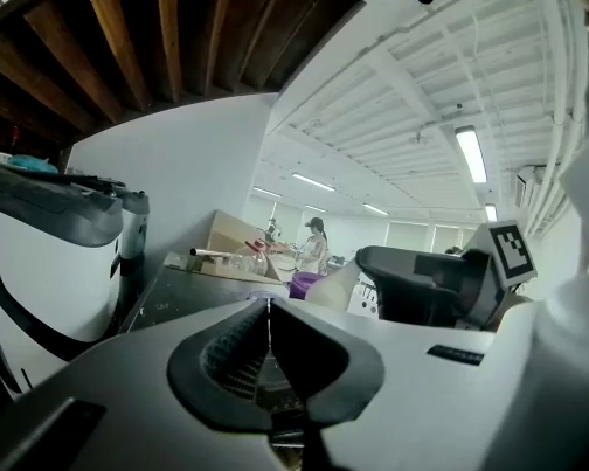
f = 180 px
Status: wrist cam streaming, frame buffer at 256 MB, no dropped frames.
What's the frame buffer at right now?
The frame buffer is at 256 MB.
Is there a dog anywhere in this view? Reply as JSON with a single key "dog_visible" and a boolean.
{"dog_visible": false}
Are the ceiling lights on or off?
They're on
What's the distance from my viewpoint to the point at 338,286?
0.7 ft.
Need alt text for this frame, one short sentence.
A wrist camera view past dark gripper jaws into a bright white workshop with a person in a cap in the background.
